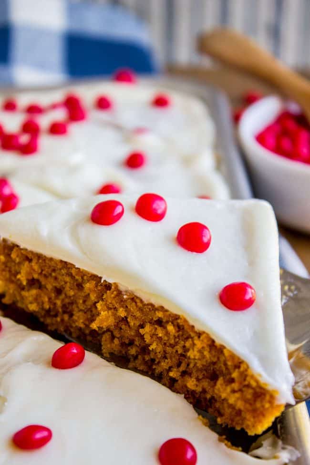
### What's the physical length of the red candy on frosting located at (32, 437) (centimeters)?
The estimate for the length of the red candy on frosting located at (32, 437) is 1 cm.

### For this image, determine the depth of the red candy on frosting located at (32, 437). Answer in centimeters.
The red candy on frosting located at (32, 437) appears at a camera distance of 23 cm.

